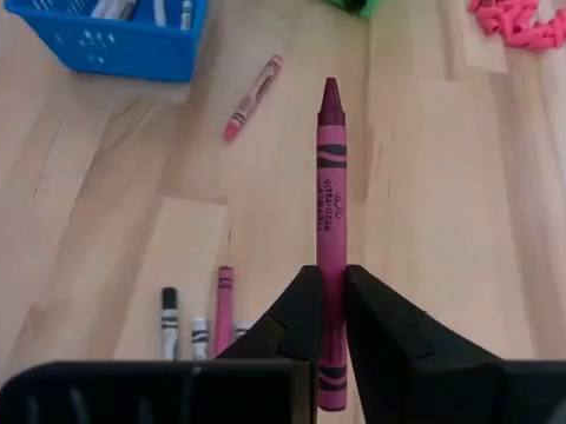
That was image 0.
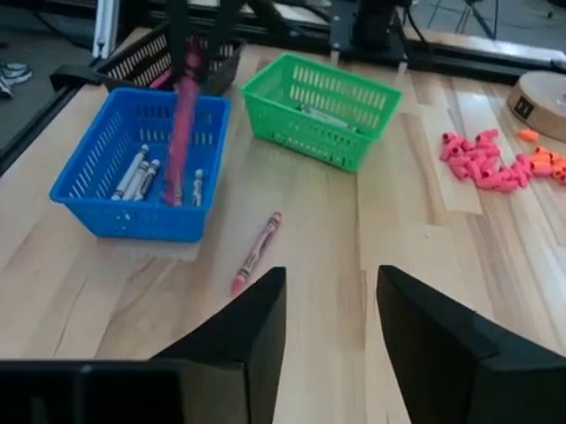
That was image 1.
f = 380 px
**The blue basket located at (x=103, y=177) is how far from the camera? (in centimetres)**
34.3

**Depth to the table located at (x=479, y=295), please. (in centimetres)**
31.8

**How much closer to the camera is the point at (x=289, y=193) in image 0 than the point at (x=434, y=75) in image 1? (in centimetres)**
32.9

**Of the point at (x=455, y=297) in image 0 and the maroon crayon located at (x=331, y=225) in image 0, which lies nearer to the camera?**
maroon crayon located at (x=331, y=225) in image 0

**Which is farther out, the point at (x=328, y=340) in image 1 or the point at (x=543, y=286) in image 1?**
point at (x=543, y=286) in image 1

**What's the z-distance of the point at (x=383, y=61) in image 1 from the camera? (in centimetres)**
57.9

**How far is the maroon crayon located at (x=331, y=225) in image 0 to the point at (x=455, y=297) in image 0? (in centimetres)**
17.4

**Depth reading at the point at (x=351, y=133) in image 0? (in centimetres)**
28.9

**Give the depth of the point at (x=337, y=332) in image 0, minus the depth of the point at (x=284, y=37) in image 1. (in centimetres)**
-48.2

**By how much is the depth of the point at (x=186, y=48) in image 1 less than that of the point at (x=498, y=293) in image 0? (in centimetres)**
5.7

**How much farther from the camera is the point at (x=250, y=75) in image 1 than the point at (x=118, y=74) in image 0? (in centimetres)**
24.6

